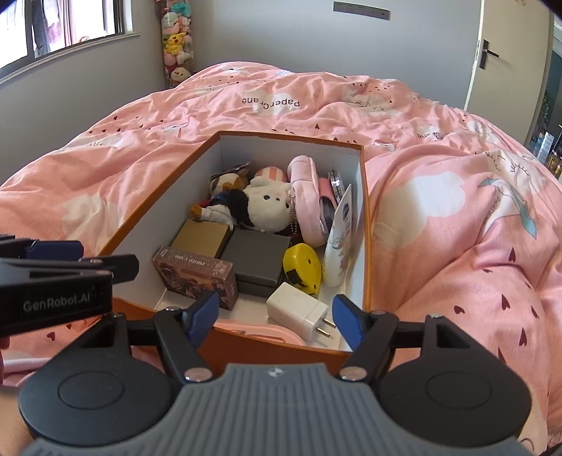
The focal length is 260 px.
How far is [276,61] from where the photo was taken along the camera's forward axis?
72.80 inches

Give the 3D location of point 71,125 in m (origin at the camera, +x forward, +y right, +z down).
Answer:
(1.193, -1.316, -0.713)

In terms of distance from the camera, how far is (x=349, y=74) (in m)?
1.77

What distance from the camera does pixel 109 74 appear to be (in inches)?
52.37

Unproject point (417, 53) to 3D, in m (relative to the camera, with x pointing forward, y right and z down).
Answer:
(1.458, 1.094, -1.423)

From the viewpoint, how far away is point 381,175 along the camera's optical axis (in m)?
0.38

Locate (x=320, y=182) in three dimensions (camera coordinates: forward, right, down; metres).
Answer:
(0.343, 0.058, -0.071)

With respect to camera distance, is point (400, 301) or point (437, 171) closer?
point (400, 301)

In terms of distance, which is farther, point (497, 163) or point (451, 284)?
point (497, 163)

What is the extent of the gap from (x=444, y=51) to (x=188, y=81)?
6.207 feet

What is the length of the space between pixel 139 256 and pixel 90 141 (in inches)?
20.51

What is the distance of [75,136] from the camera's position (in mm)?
1265

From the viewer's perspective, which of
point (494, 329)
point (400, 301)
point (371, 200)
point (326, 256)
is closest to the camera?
point (494, 329)

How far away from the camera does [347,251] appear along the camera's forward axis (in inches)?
10.95

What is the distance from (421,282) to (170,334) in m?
0.25

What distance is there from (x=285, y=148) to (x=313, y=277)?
0.643 ft

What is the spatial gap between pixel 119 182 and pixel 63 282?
0.39 m

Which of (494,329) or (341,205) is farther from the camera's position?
(341,205)

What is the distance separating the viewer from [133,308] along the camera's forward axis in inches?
6.24

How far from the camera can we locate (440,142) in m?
0.58

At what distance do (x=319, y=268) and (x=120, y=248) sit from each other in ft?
0.72

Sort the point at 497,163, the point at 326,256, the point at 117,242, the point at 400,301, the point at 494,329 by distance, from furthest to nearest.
the point at 497,163 → the point at 326,256 → the point at 400,301 → the point at 117,242 → the point at 494,329

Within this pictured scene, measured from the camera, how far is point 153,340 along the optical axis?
0.08m
